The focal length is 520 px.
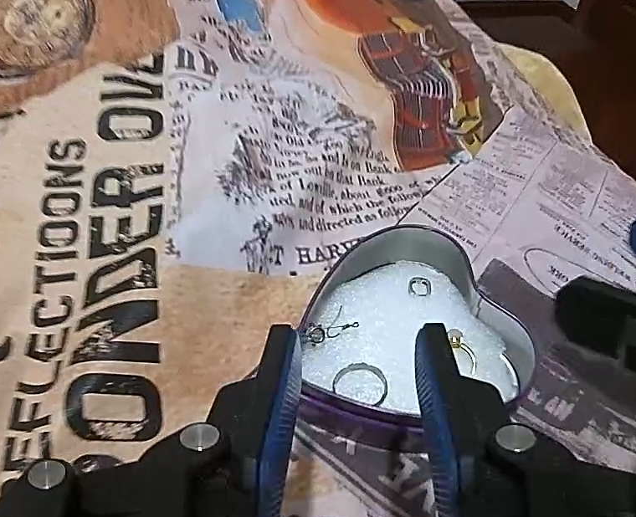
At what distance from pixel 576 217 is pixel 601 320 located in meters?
0.188

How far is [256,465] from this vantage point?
7.8 cm

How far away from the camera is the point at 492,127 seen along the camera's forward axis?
0.364m

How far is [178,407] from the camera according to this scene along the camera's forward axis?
201 mm

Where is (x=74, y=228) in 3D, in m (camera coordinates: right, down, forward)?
(-0.127, -0.013, 0.246)

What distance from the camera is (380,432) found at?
19.2 centimetres

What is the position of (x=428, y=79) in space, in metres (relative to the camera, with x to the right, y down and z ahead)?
(0.092, -0.149, 0.404)

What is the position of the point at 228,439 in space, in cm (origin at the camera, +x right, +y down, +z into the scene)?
(-1.5, 3.0, 8.1)

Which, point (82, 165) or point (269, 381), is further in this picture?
point (82, 165)

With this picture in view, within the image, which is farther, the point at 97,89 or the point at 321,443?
the point at 97,89

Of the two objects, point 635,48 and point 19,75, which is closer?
point 19,75

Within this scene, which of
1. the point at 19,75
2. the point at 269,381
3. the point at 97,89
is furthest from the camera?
the point at 19,75

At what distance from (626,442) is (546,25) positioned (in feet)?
6.948

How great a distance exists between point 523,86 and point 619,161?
1.121 metres

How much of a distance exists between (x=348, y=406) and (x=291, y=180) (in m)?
0.136

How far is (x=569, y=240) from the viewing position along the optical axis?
0.275m

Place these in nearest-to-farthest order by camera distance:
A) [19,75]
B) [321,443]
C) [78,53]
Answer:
[321,443] → [19,75] → [78,53]

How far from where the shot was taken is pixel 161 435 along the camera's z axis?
0.631 feet

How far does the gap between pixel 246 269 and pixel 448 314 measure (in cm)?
9.5

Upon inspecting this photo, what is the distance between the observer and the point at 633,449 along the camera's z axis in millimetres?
191

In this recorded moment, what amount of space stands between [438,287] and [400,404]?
6.3 cm

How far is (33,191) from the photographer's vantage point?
24.8 centimetres

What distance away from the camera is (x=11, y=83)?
0.375 m
